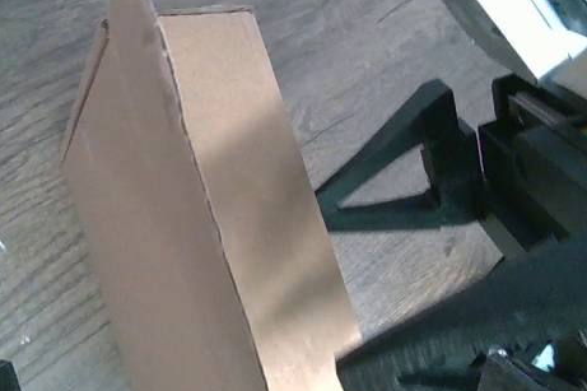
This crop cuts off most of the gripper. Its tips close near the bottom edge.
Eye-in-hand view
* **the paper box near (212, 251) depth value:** 0.162 meters.
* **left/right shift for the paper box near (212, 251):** Left by 0.012 meters.
